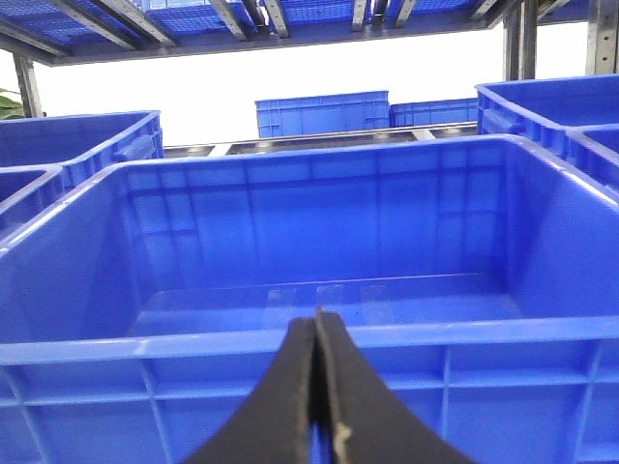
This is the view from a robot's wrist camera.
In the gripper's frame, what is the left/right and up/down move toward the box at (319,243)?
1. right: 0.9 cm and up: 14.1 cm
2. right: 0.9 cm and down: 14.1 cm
2. right: 0.9 cm and down: 14.1 cm
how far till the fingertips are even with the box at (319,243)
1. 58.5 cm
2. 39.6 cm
2. 39.6 cm
